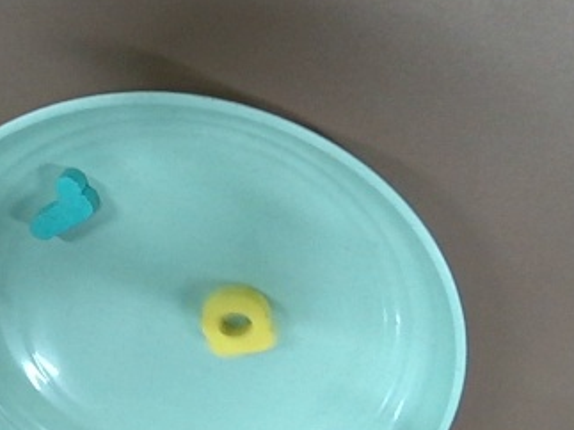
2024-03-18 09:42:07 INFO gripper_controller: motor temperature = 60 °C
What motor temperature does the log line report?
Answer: The log line reports a motor temperature of 60 °C.
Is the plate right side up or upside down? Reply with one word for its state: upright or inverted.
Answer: Upright
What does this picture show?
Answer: A pale green plate on a brownish surface holds a small yellow piece with a hole in it and a small teal piece.
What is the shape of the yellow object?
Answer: A rounded block with a hole
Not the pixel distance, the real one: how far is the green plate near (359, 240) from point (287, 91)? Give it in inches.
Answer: 2.1 in
